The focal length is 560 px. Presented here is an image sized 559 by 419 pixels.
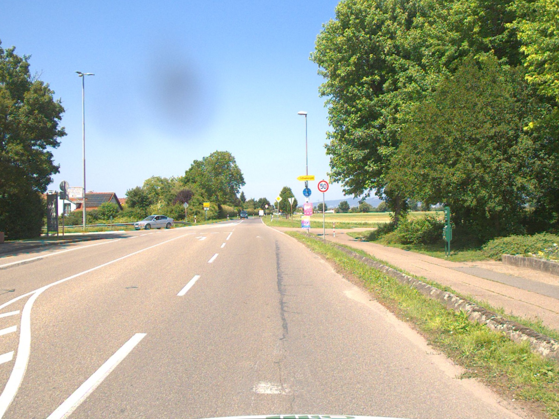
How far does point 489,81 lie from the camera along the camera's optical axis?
67.4 feet

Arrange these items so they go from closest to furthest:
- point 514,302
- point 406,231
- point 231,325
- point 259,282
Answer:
point 231,325 → point 514,302 → point 259,282 → point 406,231

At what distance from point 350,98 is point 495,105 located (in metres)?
15.0

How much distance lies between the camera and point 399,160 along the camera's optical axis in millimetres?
24122

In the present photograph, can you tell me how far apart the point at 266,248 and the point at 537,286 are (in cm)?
1066

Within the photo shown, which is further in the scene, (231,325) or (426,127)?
(426,127)

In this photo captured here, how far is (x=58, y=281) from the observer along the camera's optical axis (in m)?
12.3

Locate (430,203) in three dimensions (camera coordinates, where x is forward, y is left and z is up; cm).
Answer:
(2411, -646, 23)

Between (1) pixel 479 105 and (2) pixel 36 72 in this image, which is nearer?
(1) pixel 479 105

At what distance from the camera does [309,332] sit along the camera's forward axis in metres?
6.94

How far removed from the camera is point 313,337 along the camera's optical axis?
6.77 metres

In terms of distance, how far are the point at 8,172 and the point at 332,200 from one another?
1711cm

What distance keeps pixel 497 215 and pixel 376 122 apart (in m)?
10.9

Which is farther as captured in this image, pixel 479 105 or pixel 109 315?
pixel 479 105

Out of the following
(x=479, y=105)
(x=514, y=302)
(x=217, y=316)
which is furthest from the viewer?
(x=479, y=105)

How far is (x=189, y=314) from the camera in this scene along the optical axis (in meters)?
8.13

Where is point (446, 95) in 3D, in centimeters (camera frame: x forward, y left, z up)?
(2196, -652, 423)

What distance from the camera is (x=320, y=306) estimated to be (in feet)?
29.2

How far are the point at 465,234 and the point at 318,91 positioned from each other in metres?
14.7

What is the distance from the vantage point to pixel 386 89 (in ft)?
102

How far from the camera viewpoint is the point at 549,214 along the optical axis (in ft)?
85.0

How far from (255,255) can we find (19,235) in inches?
873

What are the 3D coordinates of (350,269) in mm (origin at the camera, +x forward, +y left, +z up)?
(13475, -1696, -1372)
